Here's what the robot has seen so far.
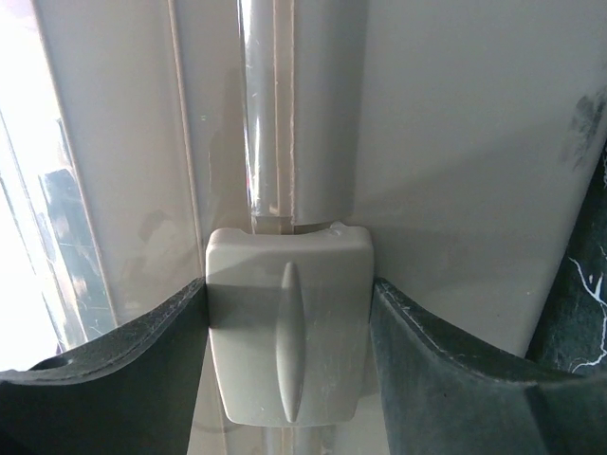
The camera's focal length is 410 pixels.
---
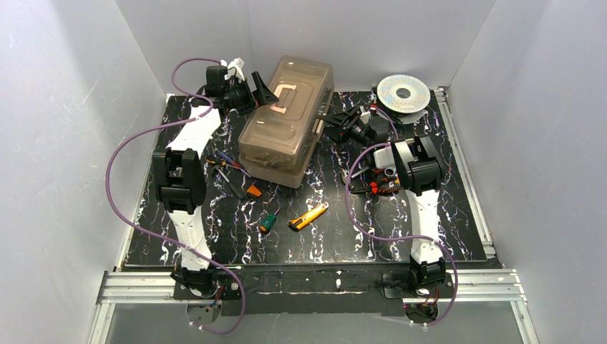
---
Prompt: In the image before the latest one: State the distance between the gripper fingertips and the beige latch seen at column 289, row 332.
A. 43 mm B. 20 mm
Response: B. 20 mm

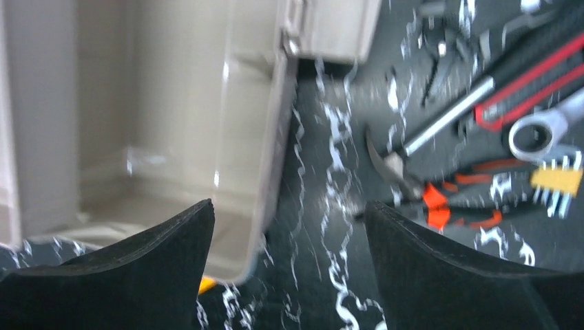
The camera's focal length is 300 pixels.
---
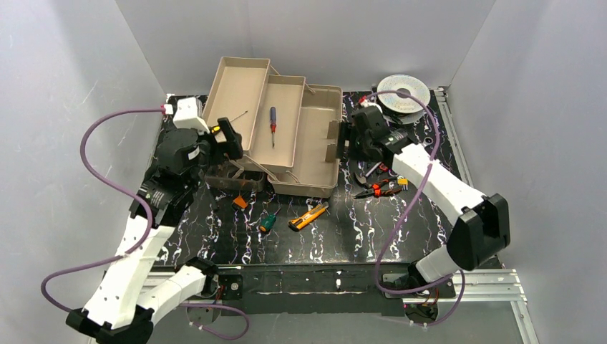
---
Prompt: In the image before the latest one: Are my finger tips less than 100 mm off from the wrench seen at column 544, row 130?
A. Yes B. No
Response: B. No

